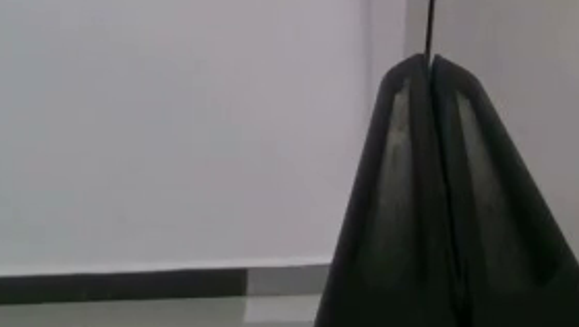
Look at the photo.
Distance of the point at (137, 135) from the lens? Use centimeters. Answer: 64.6 centimeters
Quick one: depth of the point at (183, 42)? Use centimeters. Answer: 56.1 centimeters
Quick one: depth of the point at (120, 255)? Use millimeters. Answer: 797 millimeters
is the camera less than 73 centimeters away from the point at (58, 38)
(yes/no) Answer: yes
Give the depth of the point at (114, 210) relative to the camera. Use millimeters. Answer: 732 millimeters
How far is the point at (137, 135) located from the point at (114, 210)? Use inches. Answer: 4.7 inches
